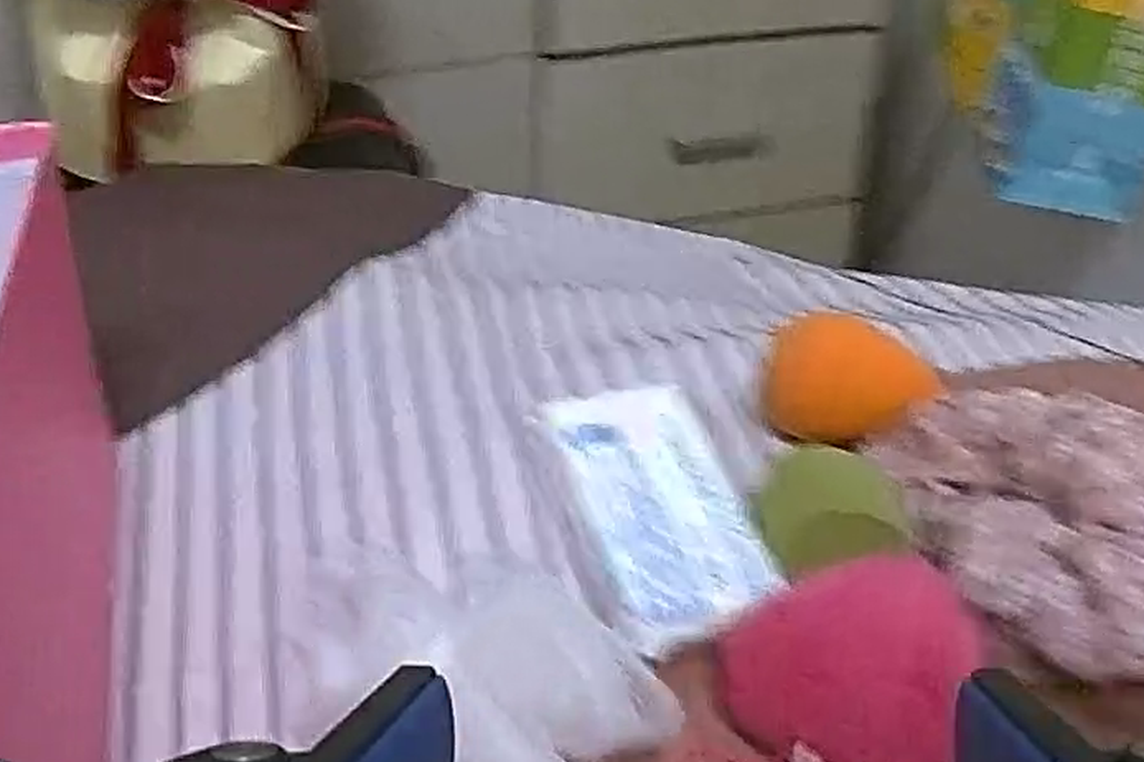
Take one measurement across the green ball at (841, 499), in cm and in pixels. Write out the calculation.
Real size ~ 3.7 cm
Edge pixels: (754, 522), (896, 485)
Size in pixels = sqrt((896 - 754)**2 + (522 - 485)**2) = 147 px
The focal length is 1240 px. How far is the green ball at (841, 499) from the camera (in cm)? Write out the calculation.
Depth = focal length * real size / size in pixels = 1240 * 3.7 / 147 = 31.2 cm
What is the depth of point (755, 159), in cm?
118.2
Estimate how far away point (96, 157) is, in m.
0.714
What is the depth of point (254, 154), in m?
0.759
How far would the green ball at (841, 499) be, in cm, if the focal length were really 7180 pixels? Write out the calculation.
Depth = focal length * real size / size in pixels = 7180 * 3.7 / 147 = 180.7 cm
